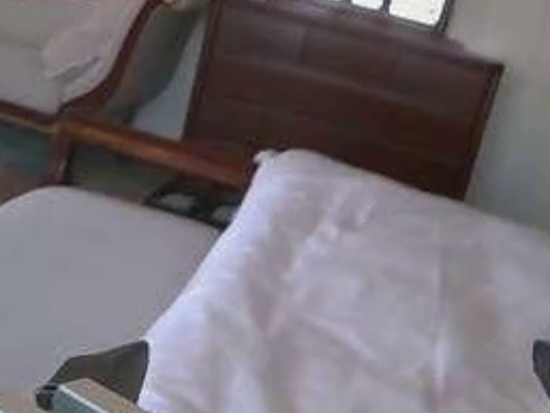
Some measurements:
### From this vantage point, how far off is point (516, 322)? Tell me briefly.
Somewhere near 1.19 m.

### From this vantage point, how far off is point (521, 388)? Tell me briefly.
Somewhere near 0.98 m.

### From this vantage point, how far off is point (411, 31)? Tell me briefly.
Somewhere near 3.53 m.

